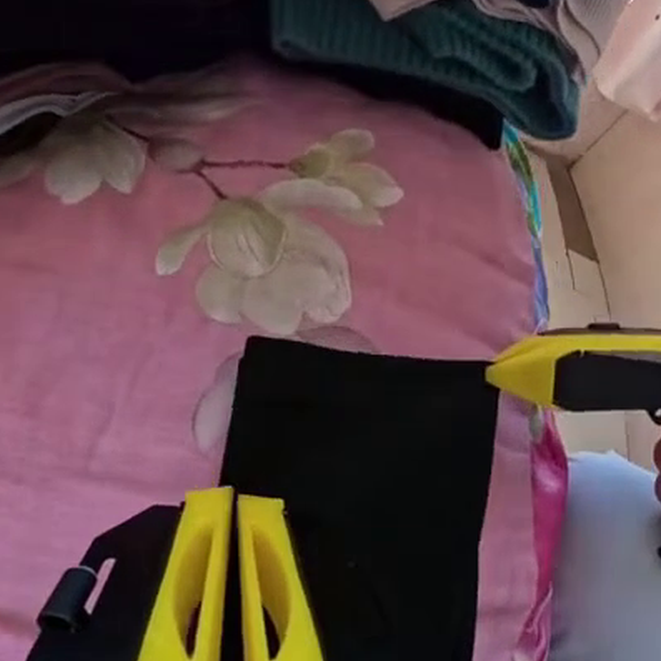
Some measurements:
For this image, is the camera closer to the spot at (338,134) or not, when compared with the spot at (228,388)? Write 1 for yes and 0 for no.
0
Using depth, how far is the spot at (207,119) from the spot at (164,335), in meters? Roughly is fine. Leave out the unit.
0.19
Q: distance between the spot at (137,457) and the spot at (338,134), in meters? Roughly is fine. Leave out the unit.
0.28
Is the spot at (560,220) nearer the camera than the spot at (137,457), or is it the reverse?
spot at (137,457)
Could you estimate how far the spot at (207,119) is from the camera, in meters? Roughly is fine. Leave out the unit.
0.34
Find the depth of the spot at (164,335). [meters] Roughly is fine. Leave out the unit.
0.25
I need the actual distance from the spot at (503,263) to the spot at (228,388), not the on-screen one. [meters] Roughly is fine. Leave out the unit.
0.23
Tell me the distance from the camera to the spot at (503,263). [meters] Roughly is fine. Leave out the unit.
0.35
